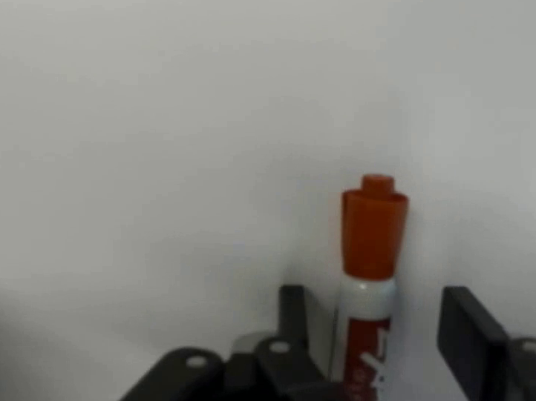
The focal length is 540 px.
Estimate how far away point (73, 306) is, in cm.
16.2
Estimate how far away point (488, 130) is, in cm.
16.2
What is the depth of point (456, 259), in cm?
17.4
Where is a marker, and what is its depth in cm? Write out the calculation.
Position in the image: (373, 204)
Edge pixels: (339, 293), (394, 300)
Size in the image = √((394 − 339)² + (300 − 293)²) = 55 px
Real size ≈ 1.6 cm
Distance from the camera = focal length × real size / size in the image = 540 × 1.6 / 55 = 15.7 cm
